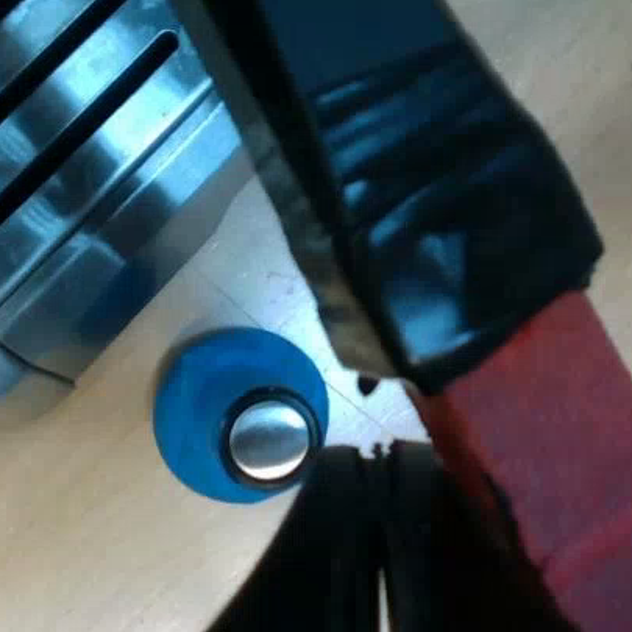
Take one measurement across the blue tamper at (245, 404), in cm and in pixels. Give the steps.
Real span ≈ 4.8 cm
Edges: (201, 493), (279, 337)
Span in the image = √((279 − 201)² + (493 − 337)²) = 174 px
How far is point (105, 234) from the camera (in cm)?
21.5
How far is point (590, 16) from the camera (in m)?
0.306
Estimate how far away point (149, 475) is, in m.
0.268
